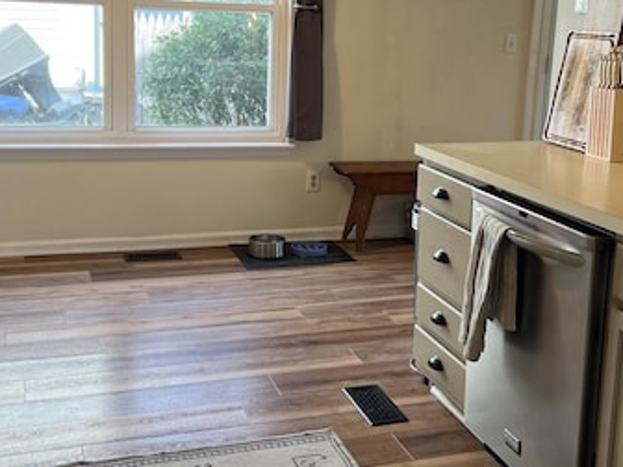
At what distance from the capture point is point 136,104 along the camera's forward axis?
447cm

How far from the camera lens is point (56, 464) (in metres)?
2.52

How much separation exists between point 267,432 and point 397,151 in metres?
2.57

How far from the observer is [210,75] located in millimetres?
4571

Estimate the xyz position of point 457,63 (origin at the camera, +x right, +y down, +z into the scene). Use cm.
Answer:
(86, -100, 488)

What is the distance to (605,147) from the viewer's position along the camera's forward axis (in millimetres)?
2631

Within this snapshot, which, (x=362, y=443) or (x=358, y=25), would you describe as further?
(x=358, y=25)

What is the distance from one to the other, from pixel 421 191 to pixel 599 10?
0.88 m

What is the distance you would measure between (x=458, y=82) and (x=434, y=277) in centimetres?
232

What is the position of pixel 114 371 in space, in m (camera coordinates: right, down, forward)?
(-0.71, 0.49, 3.14)

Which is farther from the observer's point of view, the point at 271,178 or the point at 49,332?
the point at 271,178

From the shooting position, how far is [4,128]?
4.32 meters

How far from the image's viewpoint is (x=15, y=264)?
435cm

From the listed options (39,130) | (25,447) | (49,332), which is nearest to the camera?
(25,447)

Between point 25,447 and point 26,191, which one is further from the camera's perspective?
point 26,191

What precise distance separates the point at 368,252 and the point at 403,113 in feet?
2.80

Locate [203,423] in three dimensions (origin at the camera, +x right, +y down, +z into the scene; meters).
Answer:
(-0.34, 0.60, 2.78)

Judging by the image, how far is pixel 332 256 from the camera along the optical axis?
4.60 m

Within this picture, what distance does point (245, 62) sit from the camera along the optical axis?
4.60 m

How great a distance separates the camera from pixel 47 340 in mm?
3411

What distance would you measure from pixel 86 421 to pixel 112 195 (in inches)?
76.7

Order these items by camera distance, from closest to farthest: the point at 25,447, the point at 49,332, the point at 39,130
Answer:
the point at 25,447 → the point at 49,332 → the point at 39,130

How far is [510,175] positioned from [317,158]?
2506 mm
